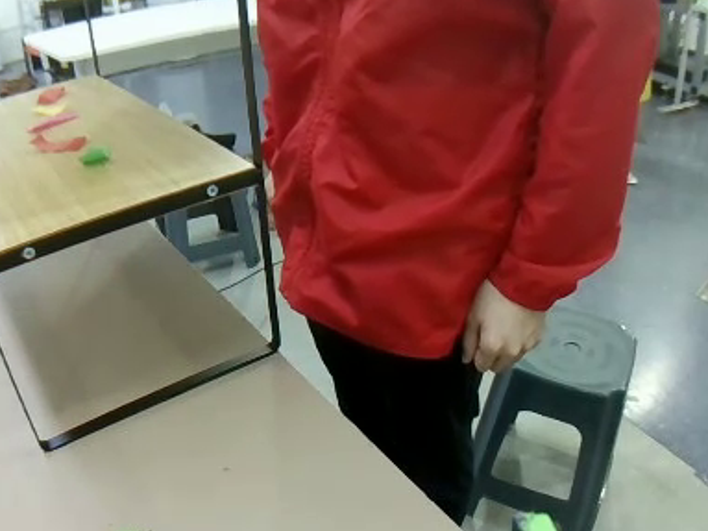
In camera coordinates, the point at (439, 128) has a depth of 55.2 centimeters.
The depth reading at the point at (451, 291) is 61.3 centimeters.
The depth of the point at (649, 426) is 160.9 centimeters.
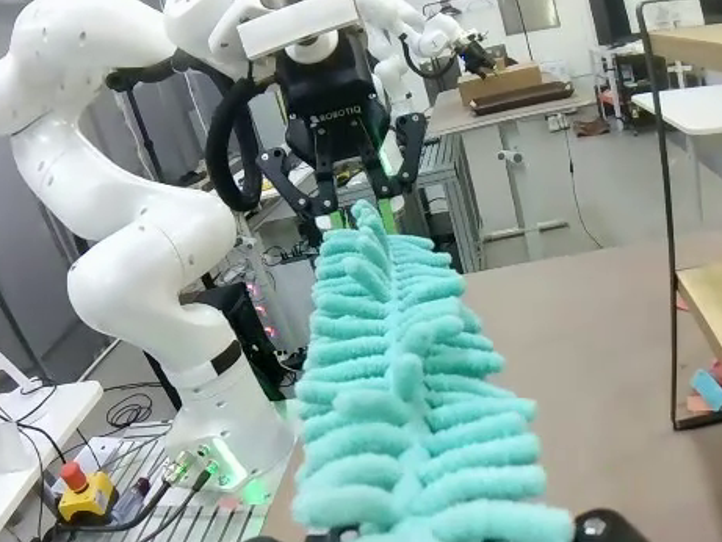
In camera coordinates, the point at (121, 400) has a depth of 276.8 centimeters.
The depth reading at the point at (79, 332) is 349.0 centimeters.
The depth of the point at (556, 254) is 279.3 centimeters.
